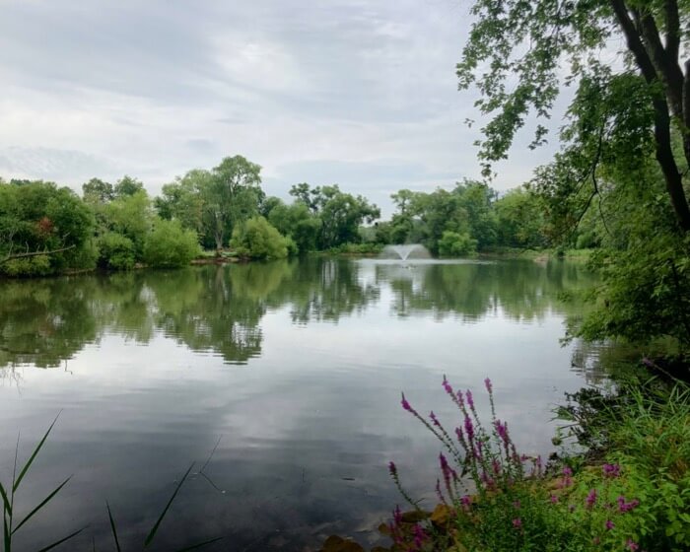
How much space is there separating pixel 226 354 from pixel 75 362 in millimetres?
2983

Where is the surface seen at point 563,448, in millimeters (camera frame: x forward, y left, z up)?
(5797, -2504, -1984)

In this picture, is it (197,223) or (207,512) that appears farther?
(197,223)

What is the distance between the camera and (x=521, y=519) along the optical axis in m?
2.59

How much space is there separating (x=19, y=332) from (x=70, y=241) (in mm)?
20569

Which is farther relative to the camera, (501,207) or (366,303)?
(366,303)

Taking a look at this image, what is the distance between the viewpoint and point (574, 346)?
11875 mm

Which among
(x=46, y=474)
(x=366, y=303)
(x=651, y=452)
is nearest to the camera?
(x=651, y=452)

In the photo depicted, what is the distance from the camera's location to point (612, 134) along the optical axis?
6684mm

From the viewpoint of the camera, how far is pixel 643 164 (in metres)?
6.93

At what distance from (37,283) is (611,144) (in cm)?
2879

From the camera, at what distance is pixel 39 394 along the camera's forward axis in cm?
811

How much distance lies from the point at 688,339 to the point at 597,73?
13.0 feet

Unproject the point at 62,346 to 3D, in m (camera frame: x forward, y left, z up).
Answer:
(11.78, 6.58, -1.64)

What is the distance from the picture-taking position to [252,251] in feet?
199

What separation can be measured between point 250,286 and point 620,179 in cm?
2246

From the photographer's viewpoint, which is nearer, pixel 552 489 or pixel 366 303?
pixel 552 489

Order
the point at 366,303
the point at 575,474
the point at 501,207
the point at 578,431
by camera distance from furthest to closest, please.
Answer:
the point at 366,303 > the point at 501,207 > the point at 578,431 > the point at 575,474

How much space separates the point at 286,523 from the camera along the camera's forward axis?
4422 millimetres

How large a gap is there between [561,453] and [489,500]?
345 centimetres

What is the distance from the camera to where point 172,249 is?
144 feet

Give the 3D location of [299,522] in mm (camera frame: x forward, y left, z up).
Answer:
(4438, 402, -2168)

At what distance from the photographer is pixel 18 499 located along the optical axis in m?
4.88
